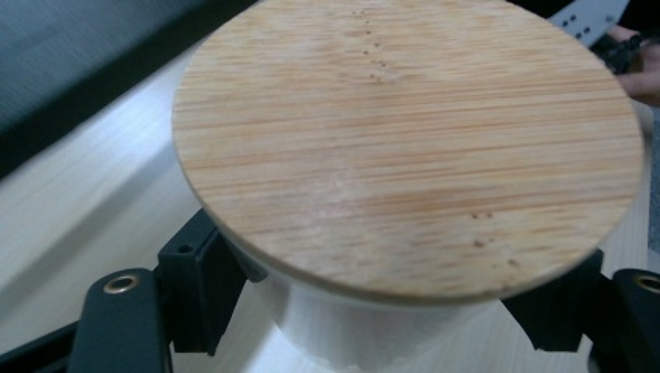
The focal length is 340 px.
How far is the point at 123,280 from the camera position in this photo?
6.6cm

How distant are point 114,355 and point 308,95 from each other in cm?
5.0

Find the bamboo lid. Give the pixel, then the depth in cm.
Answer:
(405, 140), 5.4 cm

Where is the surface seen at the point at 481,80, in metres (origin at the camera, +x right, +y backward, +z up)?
(0.028, -0.062, 0.019)

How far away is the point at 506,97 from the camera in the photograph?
0.060 m

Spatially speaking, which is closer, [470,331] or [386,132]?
[386,132]

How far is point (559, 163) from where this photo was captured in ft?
0.171

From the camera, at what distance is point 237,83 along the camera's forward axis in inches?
2.39

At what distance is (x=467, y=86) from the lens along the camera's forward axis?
0.061 meters

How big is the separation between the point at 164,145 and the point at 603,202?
414 mm

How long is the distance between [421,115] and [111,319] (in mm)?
62

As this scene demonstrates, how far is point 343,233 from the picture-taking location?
0.151 feet

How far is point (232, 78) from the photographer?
0.201ft

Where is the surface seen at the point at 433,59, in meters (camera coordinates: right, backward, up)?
(0.020, -0.064, 0.024)

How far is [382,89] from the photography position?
0.060 meters

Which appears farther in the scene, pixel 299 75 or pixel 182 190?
pixel 182 190

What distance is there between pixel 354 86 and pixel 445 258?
0.034 meters

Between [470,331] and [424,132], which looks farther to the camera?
[470,331]
